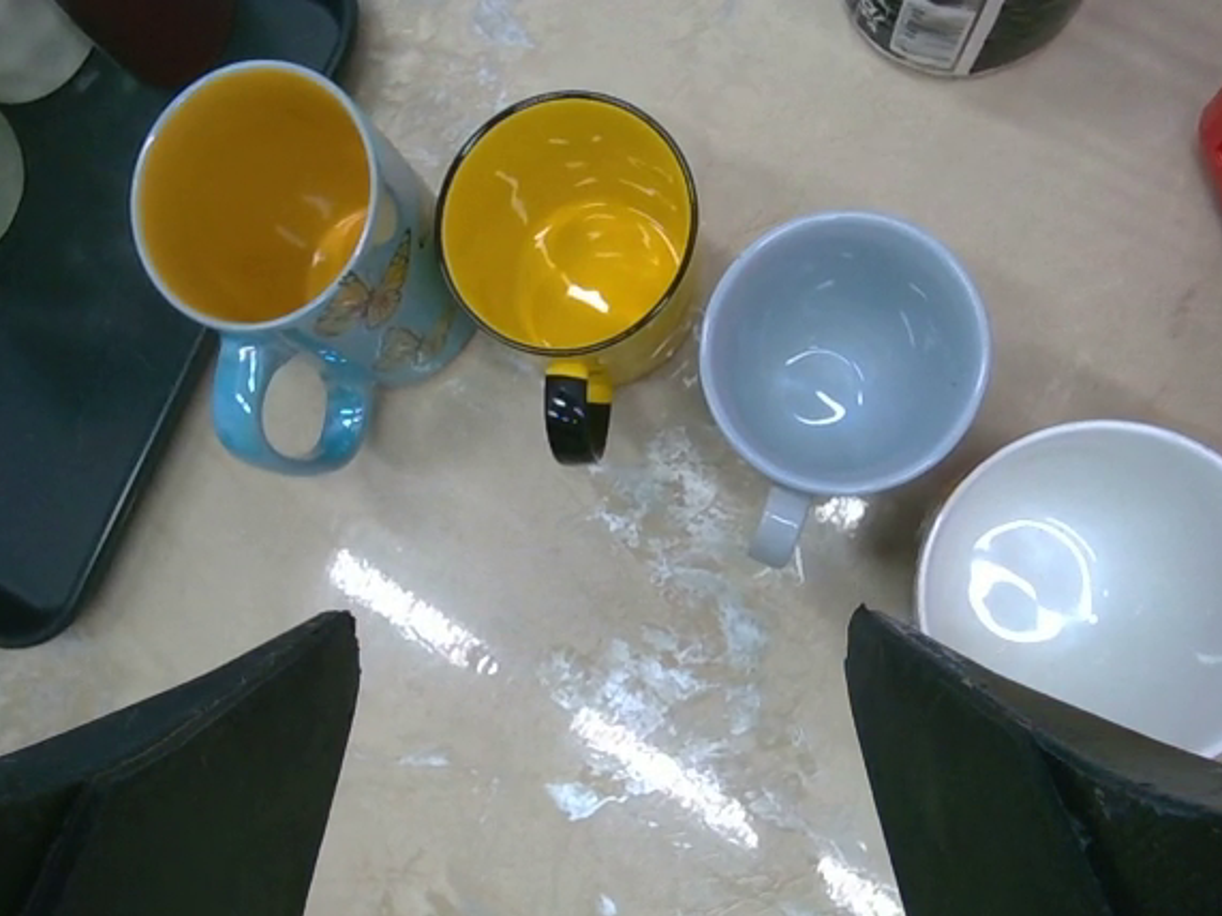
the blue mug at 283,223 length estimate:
5.3 inches
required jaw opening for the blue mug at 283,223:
3.5 inches
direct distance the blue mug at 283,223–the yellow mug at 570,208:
4.4 inches
